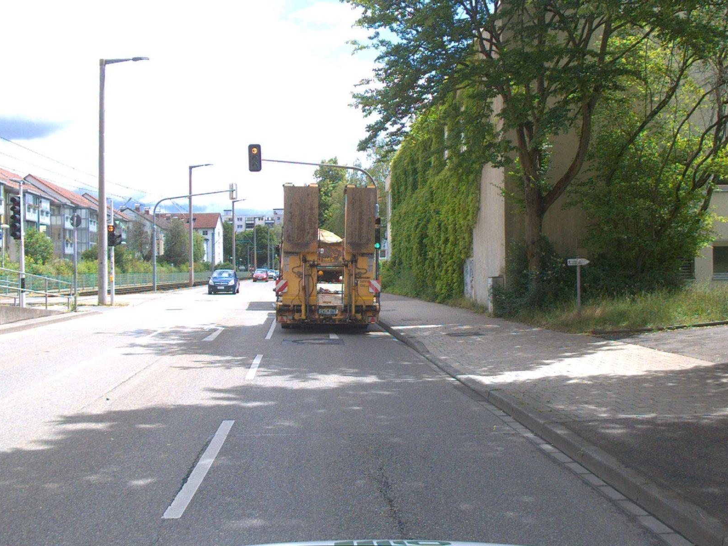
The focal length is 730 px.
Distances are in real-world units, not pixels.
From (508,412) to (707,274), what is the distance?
50.6ft

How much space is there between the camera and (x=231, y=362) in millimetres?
12382

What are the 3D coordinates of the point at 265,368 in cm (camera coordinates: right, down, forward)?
(-160, 146, 1182)

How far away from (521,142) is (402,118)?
3.13 meters

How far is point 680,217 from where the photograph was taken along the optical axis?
18.5m

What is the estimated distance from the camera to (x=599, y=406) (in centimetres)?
791

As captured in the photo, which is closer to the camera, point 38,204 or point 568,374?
point 568,374

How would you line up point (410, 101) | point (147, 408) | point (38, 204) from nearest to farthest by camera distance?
point (147, 408), point (410, 101), point (38, 204)

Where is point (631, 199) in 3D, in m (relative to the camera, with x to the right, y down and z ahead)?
(7.61, -2.00, 20.97)

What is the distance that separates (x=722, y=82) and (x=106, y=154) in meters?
23.5

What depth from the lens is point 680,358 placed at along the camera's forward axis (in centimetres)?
1073

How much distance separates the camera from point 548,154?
68.4ft

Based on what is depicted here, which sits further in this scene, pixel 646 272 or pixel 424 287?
pixel 424 287

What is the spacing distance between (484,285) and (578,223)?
4052 mm

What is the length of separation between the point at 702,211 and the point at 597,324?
541 cm

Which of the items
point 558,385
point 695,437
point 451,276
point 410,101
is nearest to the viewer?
point 695,437

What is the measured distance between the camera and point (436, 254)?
30.3m

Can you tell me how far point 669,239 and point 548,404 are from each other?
1224cm

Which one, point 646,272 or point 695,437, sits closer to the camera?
point 695,437

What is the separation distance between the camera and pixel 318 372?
37.0 feet

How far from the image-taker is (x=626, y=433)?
646 centimetres

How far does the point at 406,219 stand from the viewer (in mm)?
41966

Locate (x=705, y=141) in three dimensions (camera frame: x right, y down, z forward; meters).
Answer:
(9.13, -3.34, 19.71)
